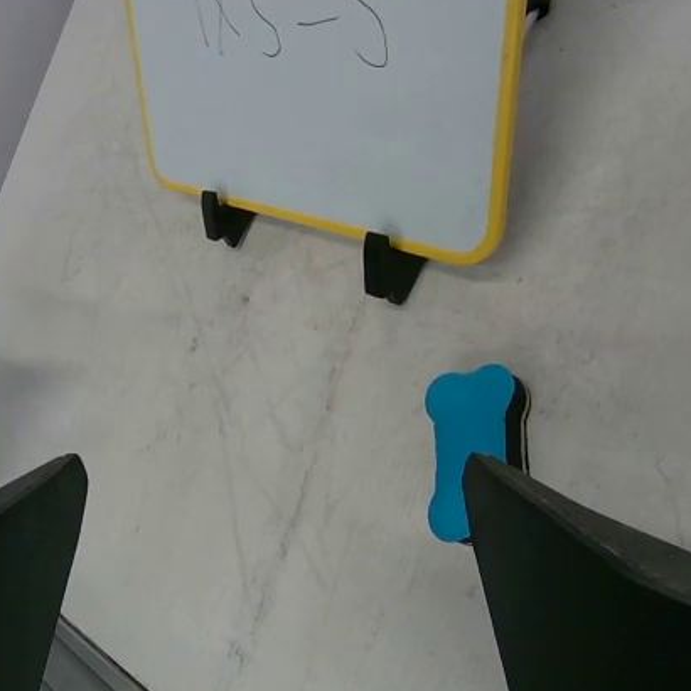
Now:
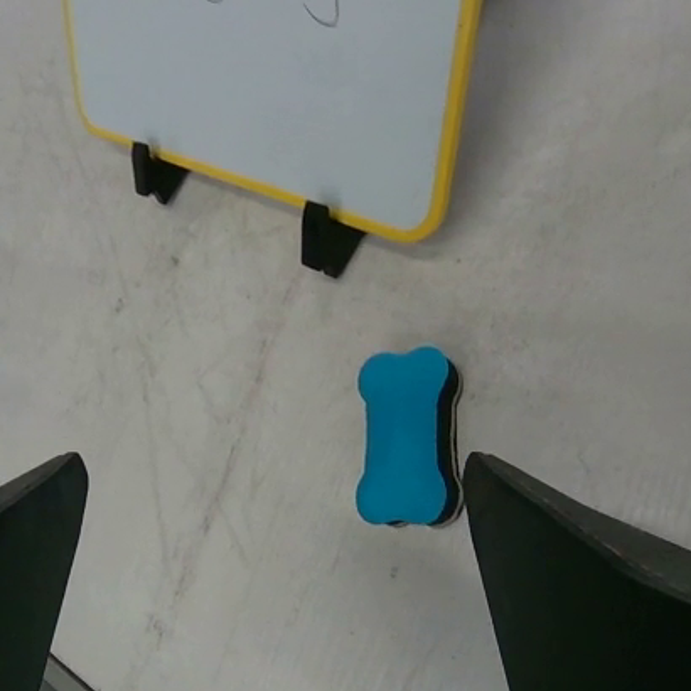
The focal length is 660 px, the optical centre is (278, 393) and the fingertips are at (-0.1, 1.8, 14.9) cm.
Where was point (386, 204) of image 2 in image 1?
[444, 229]
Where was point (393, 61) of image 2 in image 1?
[442, 94]
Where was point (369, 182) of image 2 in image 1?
[426, 210]
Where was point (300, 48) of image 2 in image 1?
[354, 90]
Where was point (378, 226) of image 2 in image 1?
[437, 251]
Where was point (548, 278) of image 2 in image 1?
[613, 290]
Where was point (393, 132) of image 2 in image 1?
[446, 160]
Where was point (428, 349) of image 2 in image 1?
[494, 367]
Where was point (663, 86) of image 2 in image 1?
out of view
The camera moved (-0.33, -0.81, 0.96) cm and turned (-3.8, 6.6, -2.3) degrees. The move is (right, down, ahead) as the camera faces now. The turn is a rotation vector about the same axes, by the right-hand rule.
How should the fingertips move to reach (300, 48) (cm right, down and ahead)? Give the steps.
Same point in image 1: (354, 90)
Lens distortion: small
Without the rotation = (354, 90) rotated by (3.8, -6.6, 2.3) degrees = (292, 40)
Parallax in x = 292 - 300 = -8 px, too small to triangulate
Estimated depth ≈ 28.6 cm
Right of the camera ≈ 1.0 cm
Down from the camera ≈ -15.1 cm
Offset = (right, down, depth) - fingertips = (1.0, -15.1, 28.6) - (-0.1, 1.8, 14.9) = (1.1, -16.9, 13.7) cm
Would closing now pinch that exact spot? no
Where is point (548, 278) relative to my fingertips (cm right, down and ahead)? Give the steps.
Same point in image 1: (613, 290)
Lens distortion: small
Without the rotation = (613, 290) rotated by (3.8, -6.6, 2.3) degrees = (530, 263)
Parallax in x = 530 - 548 = -18 px
Pixels from centre = 530 - 278 = 252 px
Depth = (focal length · move right - pixels from centre · move ahead) / parallax = (660 · (-0.33) - 252 · 0.96) / (-18) = (-217.8 - 241.92) / (-18) = -459.72 / (-18) = 25.5 cm
Right of the camera = (x - centre x) · depth / focal length = (548 - 278) · 25.5 / 660 = 10.4 cm
Down from the camera = (y - centre y) · depth / focal length = (278 - 393) · 25.5 / 660 = -4.4 cm
Offset = (right, down, depth) - fingertips = (10.4, -4.4, 25.5) - (-0.1, 1.8, 14.9) = (10.5, -6.2, 10.6) cm
Would closing now pinch that exact spot? no
